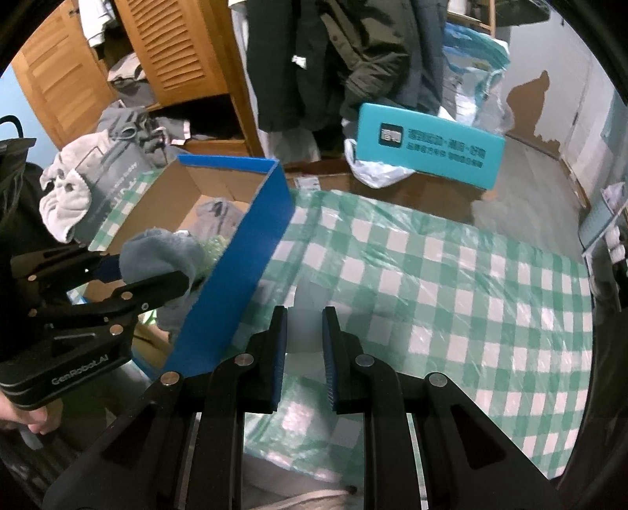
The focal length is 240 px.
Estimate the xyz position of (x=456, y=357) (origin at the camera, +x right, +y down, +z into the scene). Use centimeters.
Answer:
(20.3, 13.8, 25.5)

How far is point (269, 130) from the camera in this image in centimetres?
58.3

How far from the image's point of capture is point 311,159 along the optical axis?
872 mm

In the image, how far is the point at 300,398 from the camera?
0.827 feet

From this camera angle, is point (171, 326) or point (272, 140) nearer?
point (171, 326)

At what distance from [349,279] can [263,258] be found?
0.403 feet

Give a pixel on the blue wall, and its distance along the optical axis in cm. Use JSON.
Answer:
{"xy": [243, 267], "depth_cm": 29.2}

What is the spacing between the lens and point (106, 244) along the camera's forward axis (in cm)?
46.0

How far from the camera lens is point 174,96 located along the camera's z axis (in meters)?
0.687

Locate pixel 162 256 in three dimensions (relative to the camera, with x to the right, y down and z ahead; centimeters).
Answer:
(-9.1, 0.2, 13.8)

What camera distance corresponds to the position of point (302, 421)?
9.30 inches

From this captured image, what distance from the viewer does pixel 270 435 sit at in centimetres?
22.5

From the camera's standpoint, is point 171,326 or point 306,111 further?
point 306,111

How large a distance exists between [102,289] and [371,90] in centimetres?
62.1

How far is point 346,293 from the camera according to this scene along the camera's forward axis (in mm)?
318

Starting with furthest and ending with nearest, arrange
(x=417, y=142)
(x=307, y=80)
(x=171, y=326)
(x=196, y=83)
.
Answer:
(x=196, y=83) → (x=307, y=80) → (x=417, y=142) → (x=171, y=326)

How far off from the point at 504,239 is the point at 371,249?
236 mm
